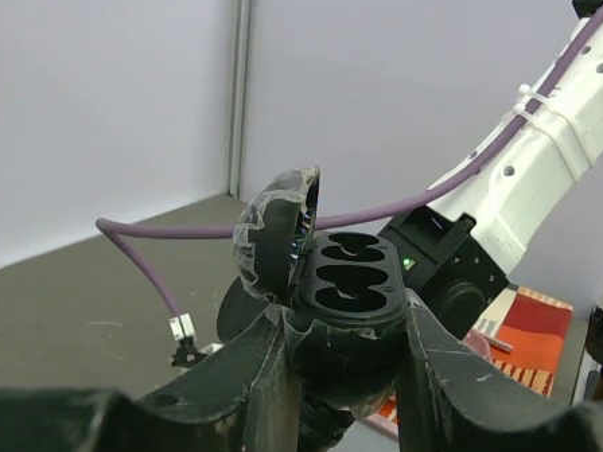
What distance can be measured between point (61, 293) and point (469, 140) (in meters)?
0.634

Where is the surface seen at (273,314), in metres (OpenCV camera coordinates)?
(-0.006, 0.020, 0.123)

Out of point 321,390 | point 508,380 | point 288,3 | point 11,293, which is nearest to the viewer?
point 508,380

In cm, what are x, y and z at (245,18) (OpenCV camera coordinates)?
(-10.3, -38.9, 99.7)

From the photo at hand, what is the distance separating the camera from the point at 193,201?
105.5cm

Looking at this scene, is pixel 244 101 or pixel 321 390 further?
pixel 244 101

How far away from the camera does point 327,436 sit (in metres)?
0.325

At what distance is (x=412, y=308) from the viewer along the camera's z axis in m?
0.124

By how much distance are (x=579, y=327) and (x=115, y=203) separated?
0.756 m

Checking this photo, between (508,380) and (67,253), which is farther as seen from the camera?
(67,253)

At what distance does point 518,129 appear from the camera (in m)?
0.325

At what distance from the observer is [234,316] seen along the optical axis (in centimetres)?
29.5

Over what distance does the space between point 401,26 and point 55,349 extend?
26.75 inches

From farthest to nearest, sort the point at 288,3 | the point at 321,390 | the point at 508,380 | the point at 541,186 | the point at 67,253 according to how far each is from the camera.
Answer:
the point at 288,3 → the point at 67,253 → the point at 541,186 → the point at 321,390 → the point at 508,380

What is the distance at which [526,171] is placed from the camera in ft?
1.017

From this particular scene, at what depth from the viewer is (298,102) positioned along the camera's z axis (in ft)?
3.281

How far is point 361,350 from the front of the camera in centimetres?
10.7

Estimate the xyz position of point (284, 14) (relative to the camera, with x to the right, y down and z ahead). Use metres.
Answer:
(-0.030, -0.386, 0.966)

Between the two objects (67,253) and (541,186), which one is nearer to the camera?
(541,186)

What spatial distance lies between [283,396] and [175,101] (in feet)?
3.003

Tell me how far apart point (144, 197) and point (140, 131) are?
119 mm

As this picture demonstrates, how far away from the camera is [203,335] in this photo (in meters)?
0.634

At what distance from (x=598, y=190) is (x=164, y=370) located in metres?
0.647
